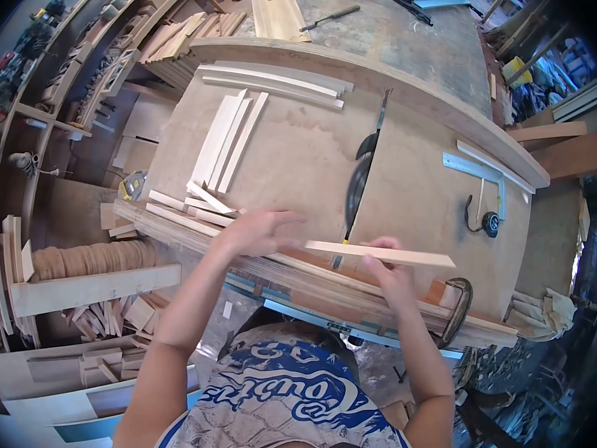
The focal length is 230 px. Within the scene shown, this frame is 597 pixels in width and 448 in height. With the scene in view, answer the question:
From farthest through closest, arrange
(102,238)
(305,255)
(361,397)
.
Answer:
(102,238)
(305,255)
(361,397)

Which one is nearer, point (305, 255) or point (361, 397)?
point (361, 397)

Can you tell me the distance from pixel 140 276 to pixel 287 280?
3.724ft

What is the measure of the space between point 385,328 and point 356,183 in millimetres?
378

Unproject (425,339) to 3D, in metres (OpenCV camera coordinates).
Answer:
(0.219, 0.191, 0.307)

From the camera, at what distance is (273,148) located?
0.538m

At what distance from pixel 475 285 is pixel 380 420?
49.1cm

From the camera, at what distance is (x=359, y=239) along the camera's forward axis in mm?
527

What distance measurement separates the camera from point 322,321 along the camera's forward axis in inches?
21.84

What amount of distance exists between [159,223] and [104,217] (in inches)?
52.12

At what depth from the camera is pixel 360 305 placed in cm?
41.2

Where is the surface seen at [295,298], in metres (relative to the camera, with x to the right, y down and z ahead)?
(-0.005, 0.154, 0.456)

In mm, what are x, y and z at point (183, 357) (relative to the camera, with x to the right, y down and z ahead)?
(-194, 227, 307)

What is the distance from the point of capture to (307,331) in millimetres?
618

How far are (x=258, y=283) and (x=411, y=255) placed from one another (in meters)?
0.358

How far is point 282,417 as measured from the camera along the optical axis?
21.5cm

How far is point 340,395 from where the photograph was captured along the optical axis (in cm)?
28.8

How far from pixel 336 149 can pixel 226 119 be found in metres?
0.293

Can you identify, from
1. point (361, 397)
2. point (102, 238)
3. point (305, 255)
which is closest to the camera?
point (361, 397)

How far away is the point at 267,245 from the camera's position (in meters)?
0.355

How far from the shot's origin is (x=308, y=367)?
0.358 meters

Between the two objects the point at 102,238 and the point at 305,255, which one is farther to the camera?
the point at 102,238
